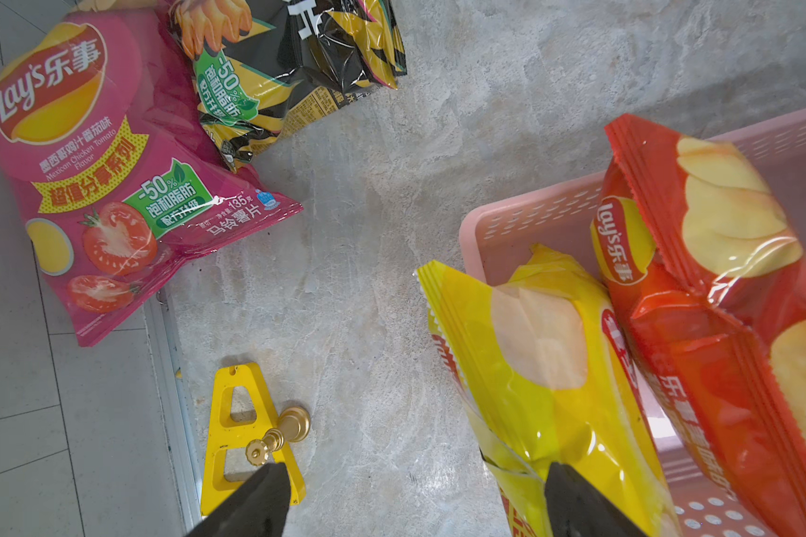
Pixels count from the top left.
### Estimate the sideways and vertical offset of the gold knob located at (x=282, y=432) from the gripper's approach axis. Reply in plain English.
To center the gold knob located at (x=282, y=432) on the tool axis, the gripper moves 117mm left and 134mm down.

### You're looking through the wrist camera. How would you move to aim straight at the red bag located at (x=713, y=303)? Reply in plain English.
Move 121mm right and 27mm up to align with the red bag located at (x=713, y=303).

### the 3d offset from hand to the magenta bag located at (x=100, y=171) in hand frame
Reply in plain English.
234mm left, 60mm up and 185mm forward from the fingertips.

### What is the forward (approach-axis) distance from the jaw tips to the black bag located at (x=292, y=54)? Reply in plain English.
222mm along the approach axis.

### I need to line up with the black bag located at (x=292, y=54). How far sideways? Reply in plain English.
Roughly 92mm left.

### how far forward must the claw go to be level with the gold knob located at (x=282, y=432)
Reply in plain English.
132mm forward.

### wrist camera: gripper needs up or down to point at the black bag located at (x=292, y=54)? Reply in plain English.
Move the hand up.

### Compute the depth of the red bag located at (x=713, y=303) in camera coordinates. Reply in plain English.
Approximately 129mm.

